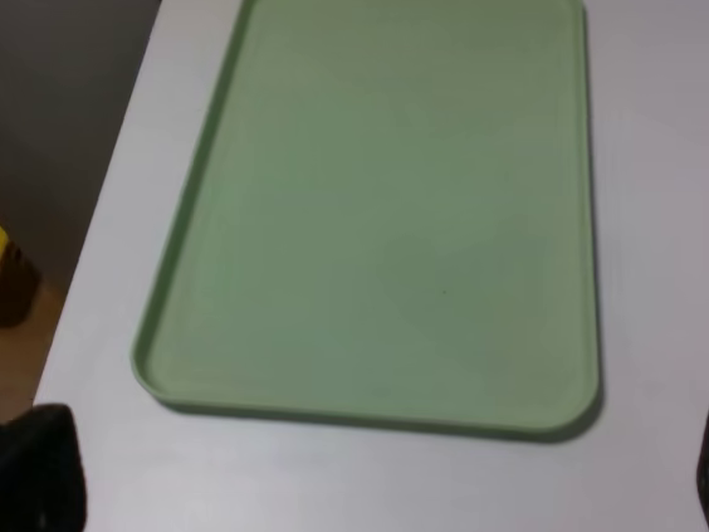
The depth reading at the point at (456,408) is 419 millimeters.
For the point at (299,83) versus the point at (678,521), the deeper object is the point at (299,83).
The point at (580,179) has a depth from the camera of 498 millimeters.
